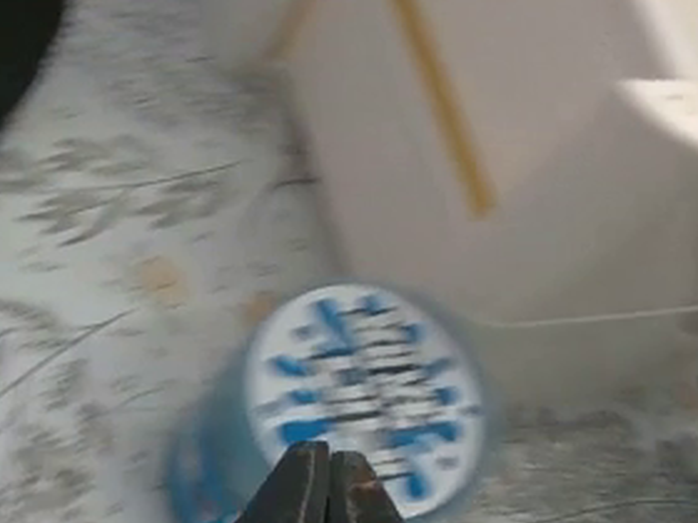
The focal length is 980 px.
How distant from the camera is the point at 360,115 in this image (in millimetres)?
304

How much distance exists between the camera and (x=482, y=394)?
0.781 feet

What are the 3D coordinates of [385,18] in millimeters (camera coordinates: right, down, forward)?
(10, -68, 282)

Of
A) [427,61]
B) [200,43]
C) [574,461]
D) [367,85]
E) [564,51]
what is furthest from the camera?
[200,43]

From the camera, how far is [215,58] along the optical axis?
1.143 ft

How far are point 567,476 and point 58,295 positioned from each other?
0.571 ft

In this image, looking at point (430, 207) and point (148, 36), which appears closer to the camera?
point (430, 207)

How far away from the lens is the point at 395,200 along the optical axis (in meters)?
0.290

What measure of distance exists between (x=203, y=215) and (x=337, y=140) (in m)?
0.049

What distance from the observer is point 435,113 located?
0.868ft

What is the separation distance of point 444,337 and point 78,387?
0.105 meters

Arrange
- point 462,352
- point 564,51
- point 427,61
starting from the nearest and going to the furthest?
point 564,51, point 462,352, point 427,61

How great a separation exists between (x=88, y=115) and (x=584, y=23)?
169 mm

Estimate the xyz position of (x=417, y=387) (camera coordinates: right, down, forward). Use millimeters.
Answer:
(16, 30, 232)

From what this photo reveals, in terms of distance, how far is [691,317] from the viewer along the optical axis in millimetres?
290

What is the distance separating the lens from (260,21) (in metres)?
0.324

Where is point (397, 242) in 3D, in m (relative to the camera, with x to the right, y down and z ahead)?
(0.014, -0.005, 0.291)

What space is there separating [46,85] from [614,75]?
18.8 cm

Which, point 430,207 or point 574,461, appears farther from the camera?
point 574,461

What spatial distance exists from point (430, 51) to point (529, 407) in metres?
0.131

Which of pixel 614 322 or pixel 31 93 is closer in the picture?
pixel 614 322

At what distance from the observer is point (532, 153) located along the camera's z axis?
0.228 meters

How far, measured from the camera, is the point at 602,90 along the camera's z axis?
8.05 inches
